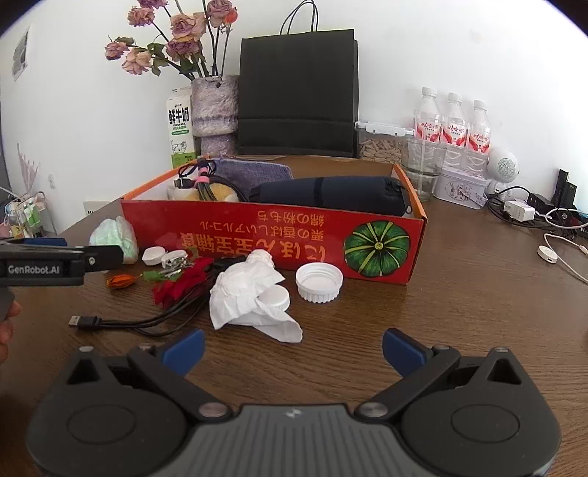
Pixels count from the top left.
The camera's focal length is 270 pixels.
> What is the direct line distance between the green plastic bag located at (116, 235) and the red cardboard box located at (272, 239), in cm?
Roughly 17.3 cm.
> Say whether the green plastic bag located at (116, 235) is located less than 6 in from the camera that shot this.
Nope.
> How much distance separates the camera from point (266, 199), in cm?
Roughly 23.4 cm.
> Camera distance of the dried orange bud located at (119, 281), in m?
Roughly 0.240 m.
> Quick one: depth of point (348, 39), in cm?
Roughly 37.9 cm.
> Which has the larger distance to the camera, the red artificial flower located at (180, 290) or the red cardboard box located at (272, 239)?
The red cardboard box.
